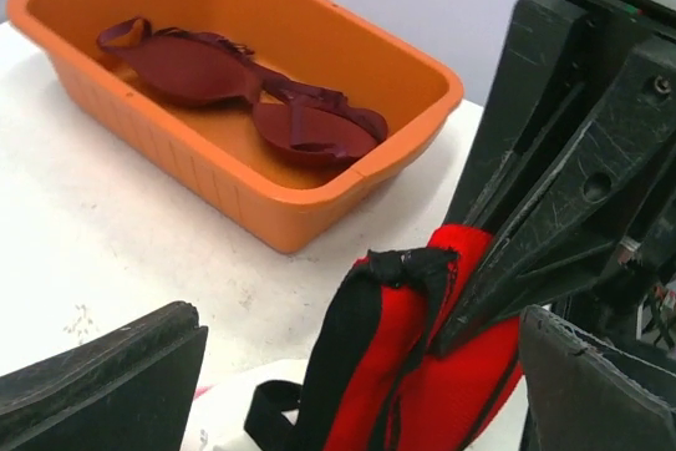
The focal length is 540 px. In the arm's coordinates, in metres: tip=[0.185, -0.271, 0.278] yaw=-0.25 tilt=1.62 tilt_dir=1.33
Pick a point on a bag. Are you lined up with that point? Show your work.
Bag: at (395, 405)
Where the gripper would land if it went straight down: (334, 384)
Error right in the picture ≈ 0.024 m
Error up in the picture ≈ 0.002 m
Picture right, in the arm's axes = (cos(yaw), sin(yaw)) = (cos(-0.25), sin(-0.25)) = (0.969, -0.247)
Picture up, in the arm's axes = (-sin(yaw), cos(yaw)) = (0.247, 0.969)
Move = error right × picture right + error up × picture up = 0.024 × (0.969, -0.247) + 0.002 × (0.247, 0.969) = (0.024, -0.004) m
Target = tip + move = (0.185, -0.271) + (0.024, -0.004) = (0.209, -0.275) m
Distance to move = √(0.024² + (-0.004)²) = 0.024 m
Lined up (within 0.02 m)? 0.024 ≥ 0.02, so no
